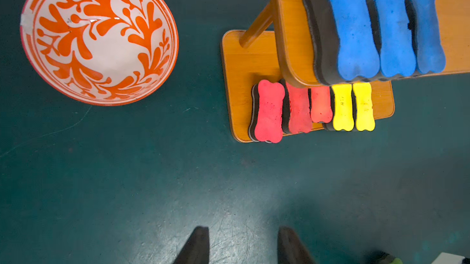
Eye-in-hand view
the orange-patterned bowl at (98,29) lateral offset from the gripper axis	0.144 metres left
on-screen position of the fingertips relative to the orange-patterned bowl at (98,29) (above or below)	below
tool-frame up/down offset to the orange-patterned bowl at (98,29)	0.065 metres up
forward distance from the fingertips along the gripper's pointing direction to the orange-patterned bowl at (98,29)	0.167 metres
